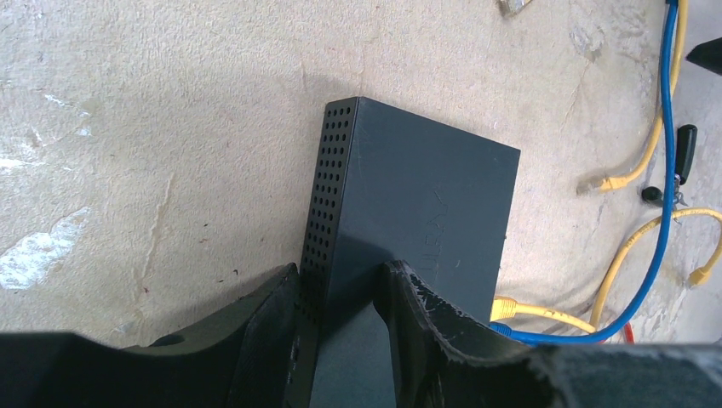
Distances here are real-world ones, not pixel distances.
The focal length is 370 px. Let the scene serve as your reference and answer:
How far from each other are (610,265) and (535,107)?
0.18m

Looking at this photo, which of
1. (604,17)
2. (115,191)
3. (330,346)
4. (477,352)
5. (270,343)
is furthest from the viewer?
(604,17)

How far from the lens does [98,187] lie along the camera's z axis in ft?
0.37

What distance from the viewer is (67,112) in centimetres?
10.6

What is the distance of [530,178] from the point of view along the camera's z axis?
0.769 feet

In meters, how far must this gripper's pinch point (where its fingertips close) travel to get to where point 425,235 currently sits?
0.04

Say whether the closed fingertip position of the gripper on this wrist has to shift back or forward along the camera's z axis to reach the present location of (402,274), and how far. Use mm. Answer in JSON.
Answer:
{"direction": "back", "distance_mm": 20}

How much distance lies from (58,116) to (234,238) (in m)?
0.06

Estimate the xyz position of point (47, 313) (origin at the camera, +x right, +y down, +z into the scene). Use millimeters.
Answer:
(-96, 32, 109)

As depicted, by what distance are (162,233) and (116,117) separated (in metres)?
0.04

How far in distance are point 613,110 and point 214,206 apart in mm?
300

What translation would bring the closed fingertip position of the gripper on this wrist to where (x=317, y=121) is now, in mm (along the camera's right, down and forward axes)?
(-12, -59, 1)

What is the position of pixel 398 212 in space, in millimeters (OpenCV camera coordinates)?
(13, 2, 146)

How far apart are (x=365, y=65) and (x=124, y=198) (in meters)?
0.10

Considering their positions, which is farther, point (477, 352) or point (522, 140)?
point (522, 140)

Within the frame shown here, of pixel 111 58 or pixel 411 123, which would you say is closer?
pixel 111 58

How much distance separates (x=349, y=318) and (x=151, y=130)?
95 millimetres

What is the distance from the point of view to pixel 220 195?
0.13 metres

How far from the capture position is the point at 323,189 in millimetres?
145

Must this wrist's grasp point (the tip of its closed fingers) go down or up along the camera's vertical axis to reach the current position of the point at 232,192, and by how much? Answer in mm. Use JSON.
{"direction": "up", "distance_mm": 30}

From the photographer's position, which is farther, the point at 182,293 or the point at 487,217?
the point at 487,217

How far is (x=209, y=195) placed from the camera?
130 millimetres

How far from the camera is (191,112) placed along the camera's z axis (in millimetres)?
123

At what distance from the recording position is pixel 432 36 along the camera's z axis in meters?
0.18

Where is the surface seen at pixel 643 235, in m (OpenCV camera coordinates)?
(0.266, 0.027, 0.347)

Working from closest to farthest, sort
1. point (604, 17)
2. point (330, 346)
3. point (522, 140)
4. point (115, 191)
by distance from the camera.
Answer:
point (115, 191)
point (330, 346)
point (522, 140)
point (604, 17)

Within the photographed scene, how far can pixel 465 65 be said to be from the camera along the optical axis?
0.623ft
